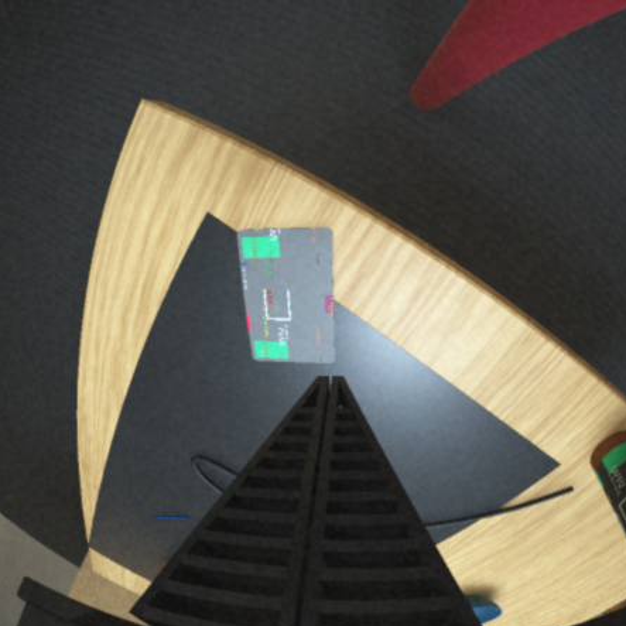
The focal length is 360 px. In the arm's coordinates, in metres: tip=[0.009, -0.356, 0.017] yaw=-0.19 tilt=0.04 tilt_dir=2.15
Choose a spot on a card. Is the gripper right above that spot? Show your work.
Card: pixel (288, 293)
Going straight down, the gripper lands at: (348, 279)
Offset right in the image ≈ -0.035 m
Offset up in the image ≈ -0.008 m
Image right, in the arm's axes = (cos(yaw), sin(yaw)) = (cos(-0.19), sin(-0.19)) = (0.982, -0.189)
Image up, in the arm's axes = (-sin(yaw), cos(yaw)) = (0.189, 0.982)
Move = offset right × image right + offset up × image up = -0.035 × (0.982, -0.189) + (-0.008) × (0.189, 0.982) = (-0.036, -0.001) m
Target = tip + move = (0.009, -0.356) + (-0.036, -0.001) = (-0.027, -0.357) m
Length of the move = √((-0.036)² + (-0.001)²) = 0.036 m
Lined up (within 0.02 m)? 0.036 ≥ 0.02, so no
